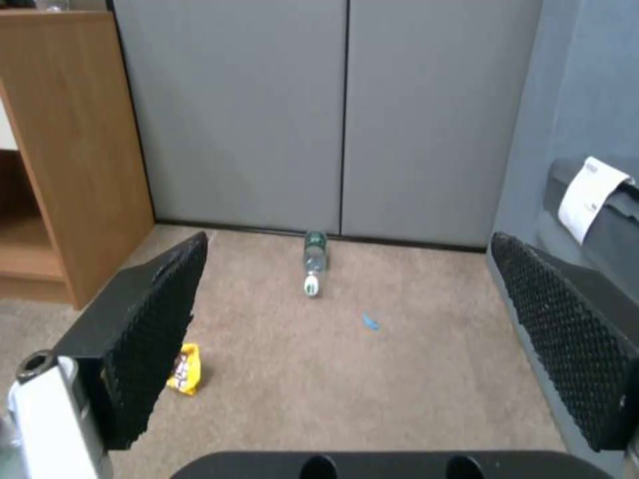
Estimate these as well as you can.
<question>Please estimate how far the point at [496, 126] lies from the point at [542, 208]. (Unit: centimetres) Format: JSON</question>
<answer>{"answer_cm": 23.6}</answer>
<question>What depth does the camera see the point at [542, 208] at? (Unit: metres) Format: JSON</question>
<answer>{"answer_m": 0.591}</answer>
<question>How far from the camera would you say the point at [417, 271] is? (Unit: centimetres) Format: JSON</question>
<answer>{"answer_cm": 82.4}</answer>
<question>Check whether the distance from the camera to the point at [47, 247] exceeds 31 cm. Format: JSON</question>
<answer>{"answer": true}</answer>
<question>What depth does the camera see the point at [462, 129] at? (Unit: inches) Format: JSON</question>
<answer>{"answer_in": 30.8}</answer>
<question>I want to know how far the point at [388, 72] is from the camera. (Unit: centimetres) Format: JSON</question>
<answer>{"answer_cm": 75.6}</answer>
